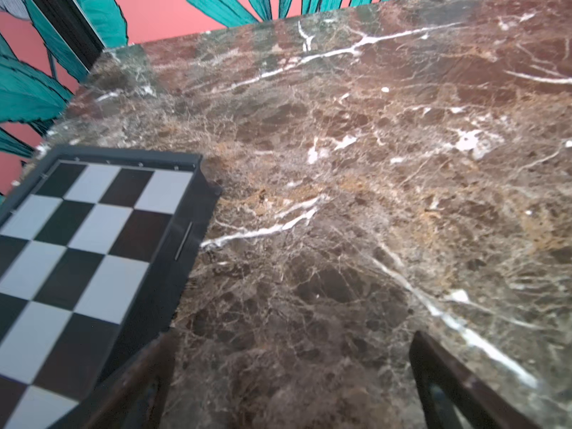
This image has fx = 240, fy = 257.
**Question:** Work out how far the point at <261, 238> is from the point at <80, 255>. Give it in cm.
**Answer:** Approximately 10.1 centimetres.

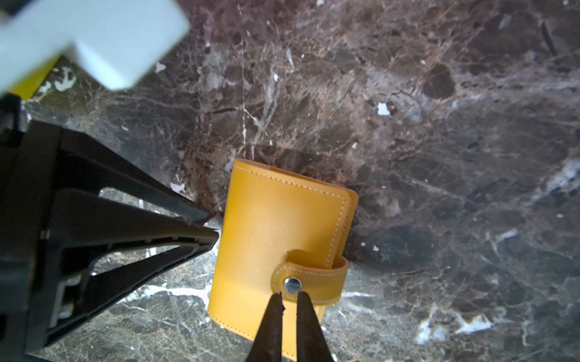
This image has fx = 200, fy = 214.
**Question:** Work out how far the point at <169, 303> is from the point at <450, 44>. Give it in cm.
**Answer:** Approximately 25.1 centimetres.

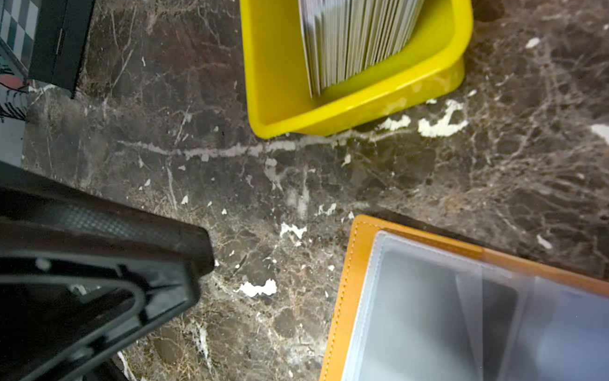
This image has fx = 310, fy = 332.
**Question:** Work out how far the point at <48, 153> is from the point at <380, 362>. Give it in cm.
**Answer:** Approximately 46.7 centimetres.

